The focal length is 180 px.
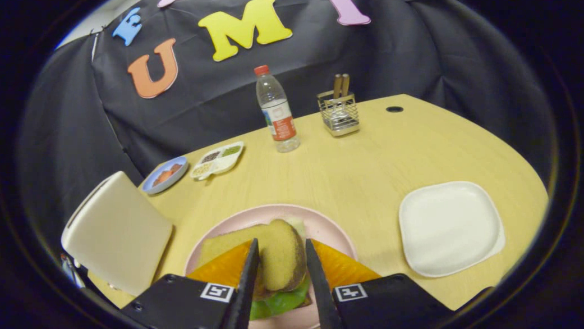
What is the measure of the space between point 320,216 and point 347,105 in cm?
31.2

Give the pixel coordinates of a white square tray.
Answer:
[449, 228]

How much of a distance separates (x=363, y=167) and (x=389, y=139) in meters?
0.137

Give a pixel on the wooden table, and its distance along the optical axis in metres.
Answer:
(351, 169), 0.316 metres

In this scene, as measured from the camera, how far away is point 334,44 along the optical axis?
57.0 cm

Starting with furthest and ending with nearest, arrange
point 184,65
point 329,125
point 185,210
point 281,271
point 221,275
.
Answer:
point 184,65 → point 329,125 → point 185,210 → point 281,271 → point 221,275

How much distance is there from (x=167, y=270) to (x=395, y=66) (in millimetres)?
1059

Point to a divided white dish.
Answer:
(217,160)

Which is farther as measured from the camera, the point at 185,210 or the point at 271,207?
the point at 185,210

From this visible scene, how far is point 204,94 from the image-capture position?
668mm

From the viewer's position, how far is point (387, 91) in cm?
68.3

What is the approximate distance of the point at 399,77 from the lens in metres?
0.627

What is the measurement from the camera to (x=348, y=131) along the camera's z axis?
42.9 cm

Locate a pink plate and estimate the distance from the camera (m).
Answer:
(329, 228), 0.191 m

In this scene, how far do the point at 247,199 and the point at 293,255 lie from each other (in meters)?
0.206

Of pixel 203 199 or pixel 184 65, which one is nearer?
pixel 203 199

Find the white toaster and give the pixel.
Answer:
(118, 232)

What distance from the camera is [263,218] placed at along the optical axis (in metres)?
0.242

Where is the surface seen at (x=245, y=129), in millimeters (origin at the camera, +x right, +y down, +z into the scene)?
(-206, -178, 770)

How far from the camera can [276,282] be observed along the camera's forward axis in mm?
110

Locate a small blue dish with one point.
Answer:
[165,175]

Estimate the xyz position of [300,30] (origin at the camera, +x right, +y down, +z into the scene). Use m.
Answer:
(0.040, -0.630, 0.538)

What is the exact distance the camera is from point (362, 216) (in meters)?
0.216
